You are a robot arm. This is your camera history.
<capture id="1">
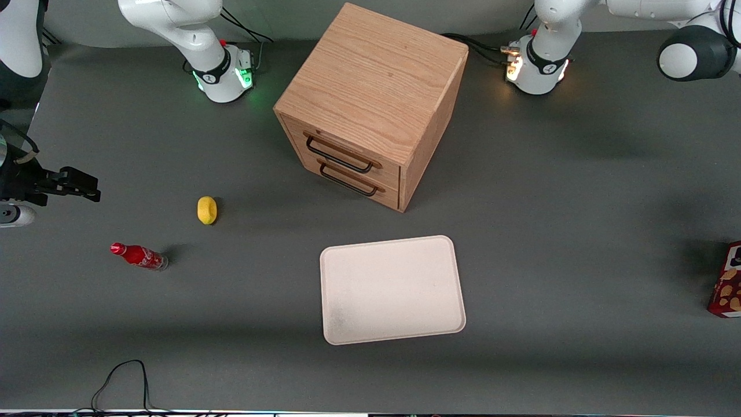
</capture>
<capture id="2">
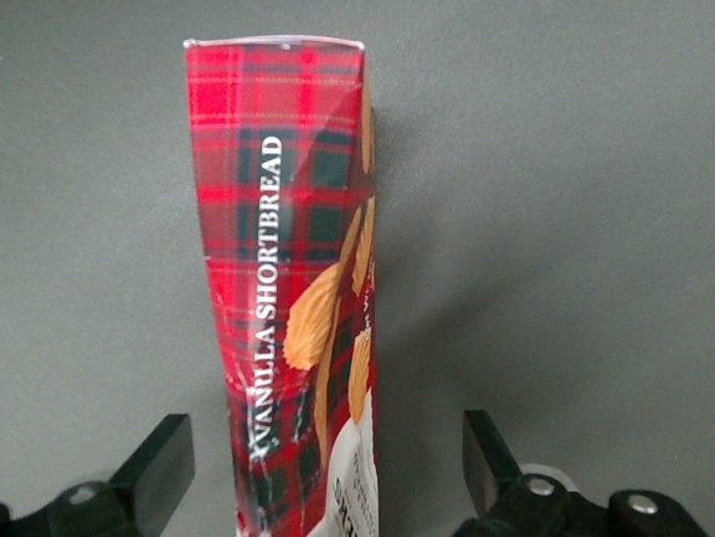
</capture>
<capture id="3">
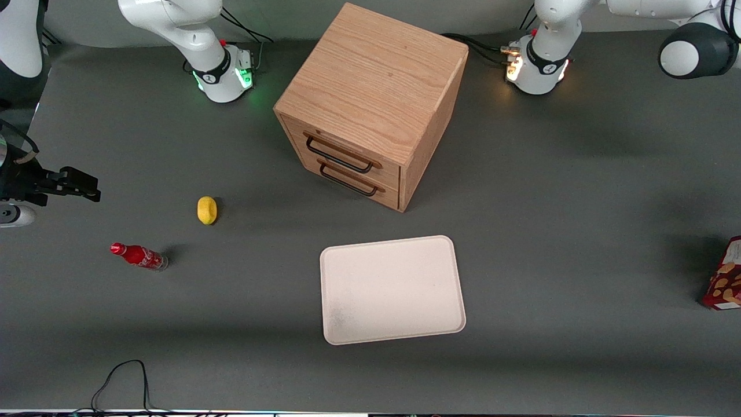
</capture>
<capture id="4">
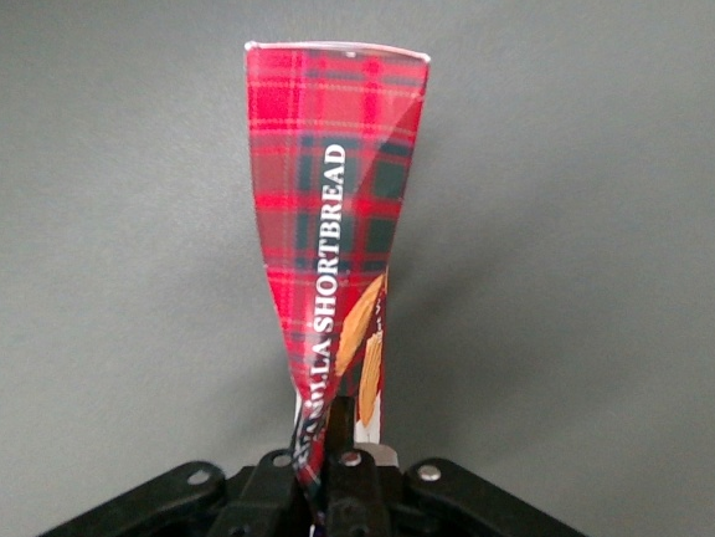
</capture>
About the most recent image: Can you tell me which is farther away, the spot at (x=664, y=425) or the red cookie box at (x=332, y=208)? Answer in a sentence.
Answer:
When the spot at (x=664, y=425) and the red cookie box at (x=332, y=208) are compared by camera distance, the farther is the spot at (x=664, y=425).
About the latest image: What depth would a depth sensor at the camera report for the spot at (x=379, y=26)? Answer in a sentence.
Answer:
From the look of it, the spot at (x=379, y=26) is 219 mm from the camera.
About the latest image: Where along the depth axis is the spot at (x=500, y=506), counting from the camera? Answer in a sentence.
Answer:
In camera coordinates, the spot at (x=500, y=506) has a depth of 97 mm.
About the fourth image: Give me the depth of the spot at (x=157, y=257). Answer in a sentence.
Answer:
The camera sees the spot at (x=157, y=257) at a depth of 230 mm.
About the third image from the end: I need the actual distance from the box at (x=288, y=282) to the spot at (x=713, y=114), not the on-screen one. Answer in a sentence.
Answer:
A straight line from the box at (x=288, y=282) to the spot at (x=713, y=114) would be 208 mm long.
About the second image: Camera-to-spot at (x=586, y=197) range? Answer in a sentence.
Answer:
The spot at (x=586, y=197) lies at roughly 213 mm from the camera.
